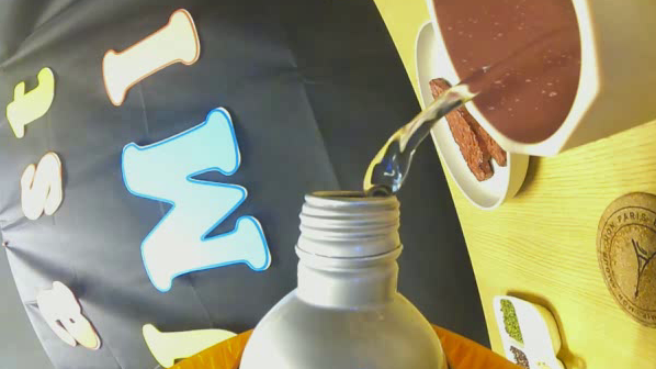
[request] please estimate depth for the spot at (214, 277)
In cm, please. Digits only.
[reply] 64.7
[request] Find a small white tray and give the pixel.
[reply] (532, 337)
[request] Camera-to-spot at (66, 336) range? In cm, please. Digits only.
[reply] 74.2
